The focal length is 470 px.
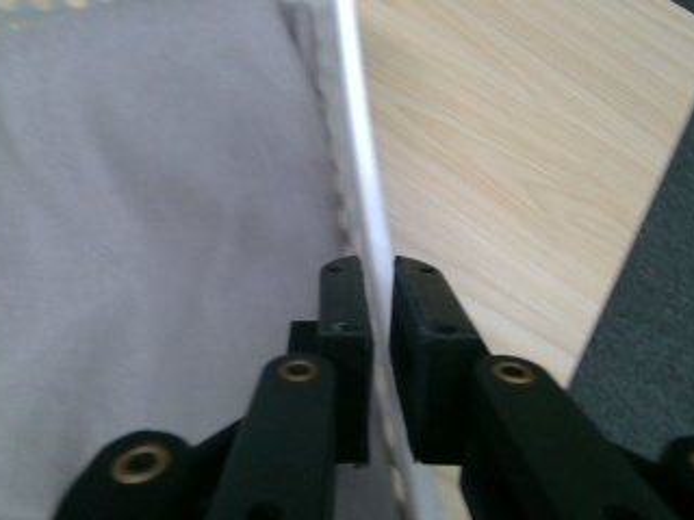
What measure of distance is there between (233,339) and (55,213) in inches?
3.65

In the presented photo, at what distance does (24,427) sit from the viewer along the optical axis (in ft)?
0.55

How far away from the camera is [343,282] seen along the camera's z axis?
96 mm

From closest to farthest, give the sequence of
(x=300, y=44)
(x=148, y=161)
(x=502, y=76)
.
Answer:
(x=148, y=161) < (x=300, y=44) < (x=502, y=76)

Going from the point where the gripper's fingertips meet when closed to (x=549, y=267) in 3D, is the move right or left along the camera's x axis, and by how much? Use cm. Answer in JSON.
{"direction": "right", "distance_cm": 8.9}

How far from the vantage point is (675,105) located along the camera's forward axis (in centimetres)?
26.0

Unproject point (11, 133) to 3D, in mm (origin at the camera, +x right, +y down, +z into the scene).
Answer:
(-146, -55, 198)

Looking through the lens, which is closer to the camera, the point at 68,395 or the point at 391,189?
the point at 68,395

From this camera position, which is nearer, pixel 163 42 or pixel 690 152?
pixel 163 42

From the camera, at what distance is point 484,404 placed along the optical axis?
67mm

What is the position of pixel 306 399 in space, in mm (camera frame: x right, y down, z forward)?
(-6, 19, 65)

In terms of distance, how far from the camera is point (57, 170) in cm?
19.8

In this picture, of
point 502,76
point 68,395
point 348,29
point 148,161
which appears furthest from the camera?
point 502,76

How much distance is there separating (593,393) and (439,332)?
0.99 meters

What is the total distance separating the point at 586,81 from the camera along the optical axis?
25.7 cm

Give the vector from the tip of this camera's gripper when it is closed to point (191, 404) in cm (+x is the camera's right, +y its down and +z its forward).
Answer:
(-6.5, 5.0, 6.9)

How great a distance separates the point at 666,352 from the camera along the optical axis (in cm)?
96.7

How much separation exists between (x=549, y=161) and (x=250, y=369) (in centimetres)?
17.5

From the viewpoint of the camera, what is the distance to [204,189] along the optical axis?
206 millimetres

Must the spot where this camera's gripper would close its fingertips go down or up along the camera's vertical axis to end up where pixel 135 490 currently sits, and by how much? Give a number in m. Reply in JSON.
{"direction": "down", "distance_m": 0.020}

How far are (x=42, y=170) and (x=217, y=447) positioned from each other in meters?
0.19

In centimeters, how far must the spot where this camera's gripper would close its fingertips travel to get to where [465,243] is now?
11.7

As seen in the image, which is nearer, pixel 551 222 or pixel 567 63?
pixel 551 222

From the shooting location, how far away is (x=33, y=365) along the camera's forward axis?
0.574 feet

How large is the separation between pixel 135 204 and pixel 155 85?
0.193ft

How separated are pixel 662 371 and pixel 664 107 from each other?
88.3 centimetres

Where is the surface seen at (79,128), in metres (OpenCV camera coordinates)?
(-0.119, -0.058, 0.204)
